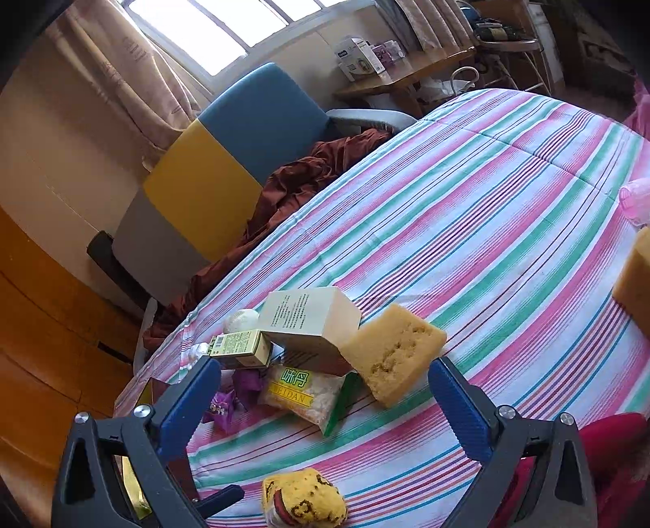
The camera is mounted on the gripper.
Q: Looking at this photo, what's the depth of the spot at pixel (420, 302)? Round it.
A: Close to 22 cm.
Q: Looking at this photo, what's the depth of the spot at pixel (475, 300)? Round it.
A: Close to 18 cm.
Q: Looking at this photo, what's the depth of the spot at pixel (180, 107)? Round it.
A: Close to 73 cm.
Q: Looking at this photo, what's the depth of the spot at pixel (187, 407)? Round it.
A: Close to 7 cm.
